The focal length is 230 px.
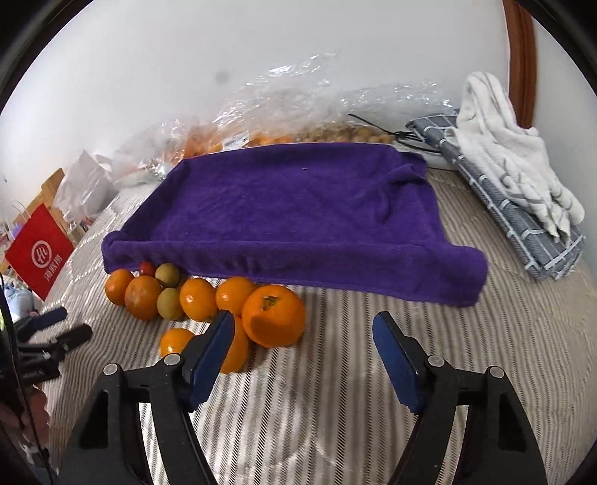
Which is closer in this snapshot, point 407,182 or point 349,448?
point 349,448

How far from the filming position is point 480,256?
0.14 metres

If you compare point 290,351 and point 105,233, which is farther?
point 105,233

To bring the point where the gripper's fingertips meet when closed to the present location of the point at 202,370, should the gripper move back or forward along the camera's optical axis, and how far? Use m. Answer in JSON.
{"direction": "back", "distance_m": 0.062}

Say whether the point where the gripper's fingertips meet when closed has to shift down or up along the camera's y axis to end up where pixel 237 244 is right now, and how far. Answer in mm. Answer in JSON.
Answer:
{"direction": "up", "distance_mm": 44}

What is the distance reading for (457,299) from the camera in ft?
0.49

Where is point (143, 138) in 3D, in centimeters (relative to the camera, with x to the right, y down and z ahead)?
(-34.0, -24.7, 35.8)

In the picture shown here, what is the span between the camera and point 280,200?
261mm

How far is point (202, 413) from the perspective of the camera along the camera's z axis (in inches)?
4.59

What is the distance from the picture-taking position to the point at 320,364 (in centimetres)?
13.9

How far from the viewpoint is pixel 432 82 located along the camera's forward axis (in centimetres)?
26.8

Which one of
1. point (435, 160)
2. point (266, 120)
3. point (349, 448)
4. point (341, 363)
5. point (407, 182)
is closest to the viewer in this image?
point (349, 448)

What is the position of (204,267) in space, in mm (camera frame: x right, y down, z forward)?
(-87, 11, 190)

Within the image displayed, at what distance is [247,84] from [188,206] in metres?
0.28

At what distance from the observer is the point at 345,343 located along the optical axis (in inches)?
5.79

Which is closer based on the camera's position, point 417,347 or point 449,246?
point 417,347

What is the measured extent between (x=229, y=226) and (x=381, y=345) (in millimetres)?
200

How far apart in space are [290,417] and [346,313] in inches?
3.30

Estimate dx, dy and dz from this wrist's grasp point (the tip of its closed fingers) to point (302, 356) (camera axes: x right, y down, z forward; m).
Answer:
(-0.001, 0.032, 0.015)

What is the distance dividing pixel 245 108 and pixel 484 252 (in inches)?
17.42

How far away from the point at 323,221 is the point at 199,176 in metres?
0.23

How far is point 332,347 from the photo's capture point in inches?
5.77

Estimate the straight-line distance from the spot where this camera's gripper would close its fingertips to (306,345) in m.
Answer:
0.03

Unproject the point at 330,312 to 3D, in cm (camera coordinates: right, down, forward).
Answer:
(2.0, 4.3, 16.6)

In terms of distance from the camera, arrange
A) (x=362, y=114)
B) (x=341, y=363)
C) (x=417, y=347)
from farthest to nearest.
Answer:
(x=362, y=114), (x=341, y=363), (x=417, y=347)

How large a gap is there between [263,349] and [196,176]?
0.960 ft

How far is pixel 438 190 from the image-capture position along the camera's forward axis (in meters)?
0.26
